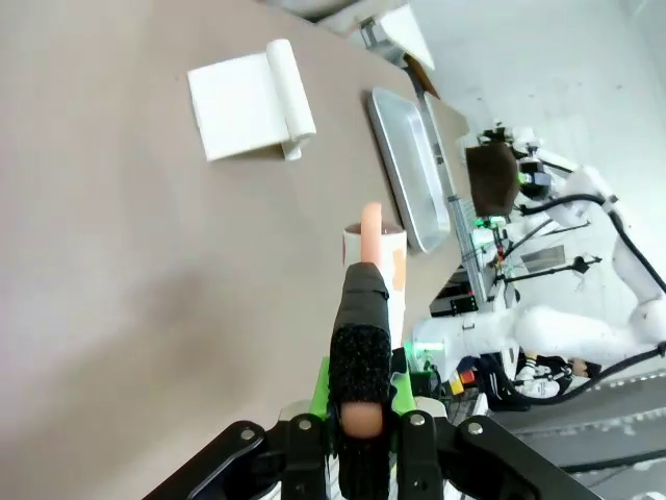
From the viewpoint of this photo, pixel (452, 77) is 3.388 meters away.
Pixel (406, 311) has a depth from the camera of 0.677 meters.
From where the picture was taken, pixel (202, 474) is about 0.075 meters away.
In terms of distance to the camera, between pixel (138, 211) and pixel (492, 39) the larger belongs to pixel (492, 39).
